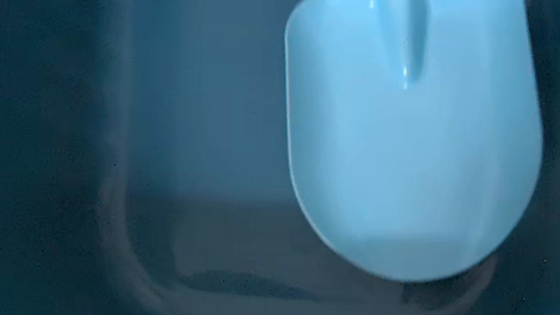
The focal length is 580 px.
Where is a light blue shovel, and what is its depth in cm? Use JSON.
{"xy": [409, 60], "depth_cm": 16.6}
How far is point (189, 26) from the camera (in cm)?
19.0
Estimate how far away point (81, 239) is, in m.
0.177
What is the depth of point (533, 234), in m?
0.161
